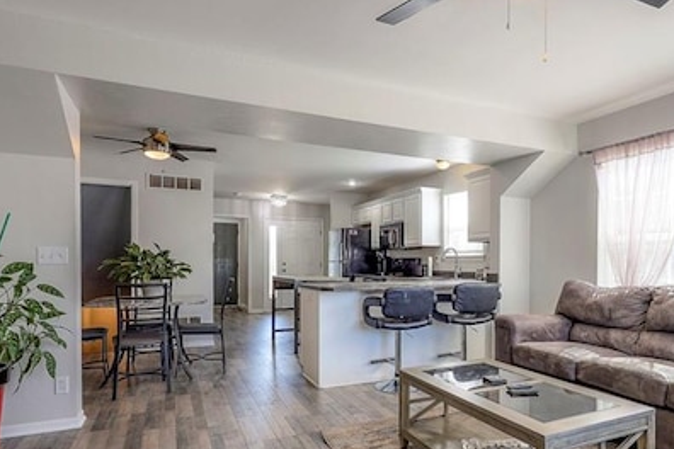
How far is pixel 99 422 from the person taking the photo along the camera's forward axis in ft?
11.0

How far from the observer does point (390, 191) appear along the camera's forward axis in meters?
8.47

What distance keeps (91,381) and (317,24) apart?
3877 millimetres

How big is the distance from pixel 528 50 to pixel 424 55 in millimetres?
702

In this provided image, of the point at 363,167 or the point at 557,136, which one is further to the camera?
the point at 363,167

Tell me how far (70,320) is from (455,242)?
4.79m

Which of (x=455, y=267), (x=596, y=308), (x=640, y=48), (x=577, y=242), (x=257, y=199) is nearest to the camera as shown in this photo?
(x=640, y=48)

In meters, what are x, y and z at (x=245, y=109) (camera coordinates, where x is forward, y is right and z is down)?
(3.46, -0.62, -0.81)

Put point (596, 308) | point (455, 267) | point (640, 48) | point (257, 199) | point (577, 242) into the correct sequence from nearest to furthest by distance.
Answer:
point (640, 48), point (596, 308), point (577, 242), point (455, 267), point (257, 199)

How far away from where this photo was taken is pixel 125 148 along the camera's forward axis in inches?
231

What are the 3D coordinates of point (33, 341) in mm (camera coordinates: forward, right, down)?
(2937, -1805, 726)

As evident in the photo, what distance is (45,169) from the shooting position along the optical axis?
341cm

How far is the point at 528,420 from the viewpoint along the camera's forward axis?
175cm

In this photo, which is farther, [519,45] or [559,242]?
[559,242]

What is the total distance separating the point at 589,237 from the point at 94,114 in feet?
14.5

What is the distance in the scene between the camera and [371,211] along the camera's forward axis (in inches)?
328

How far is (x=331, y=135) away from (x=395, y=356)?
6.86 ft

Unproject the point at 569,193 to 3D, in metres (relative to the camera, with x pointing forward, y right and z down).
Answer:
(4.51, 2.48, -0.33)

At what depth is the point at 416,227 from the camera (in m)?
6.75

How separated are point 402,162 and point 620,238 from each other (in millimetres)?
3208

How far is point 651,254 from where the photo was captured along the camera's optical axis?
3556mm

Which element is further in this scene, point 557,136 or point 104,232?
point 104,232

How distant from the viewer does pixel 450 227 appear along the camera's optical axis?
21.6 ft
